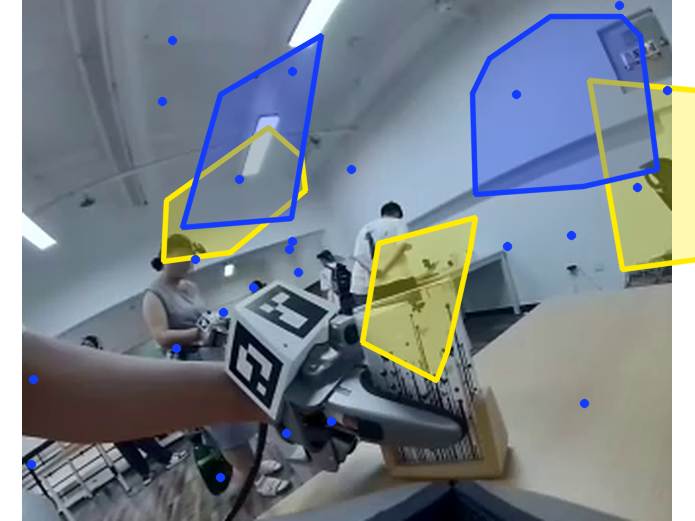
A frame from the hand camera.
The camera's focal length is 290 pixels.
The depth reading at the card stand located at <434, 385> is 0.20 m.
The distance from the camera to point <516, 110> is 2.25 m.
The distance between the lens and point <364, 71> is 3.29 m.
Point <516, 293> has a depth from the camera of 2.78 m.
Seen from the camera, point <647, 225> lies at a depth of 1.53 m.
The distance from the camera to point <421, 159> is 3.38 m.
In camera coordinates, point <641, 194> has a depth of 1.53 m.
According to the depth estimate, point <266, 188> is 5.26 m from the camera.
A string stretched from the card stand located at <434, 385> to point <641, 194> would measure 2.55 m.
